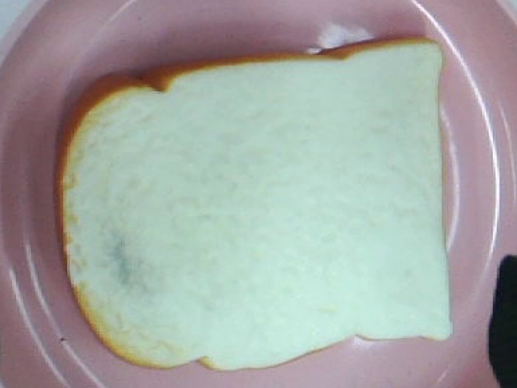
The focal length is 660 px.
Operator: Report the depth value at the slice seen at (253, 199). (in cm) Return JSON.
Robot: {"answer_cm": 21.3}
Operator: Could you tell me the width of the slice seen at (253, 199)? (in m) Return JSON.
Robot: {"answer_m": 0.128}
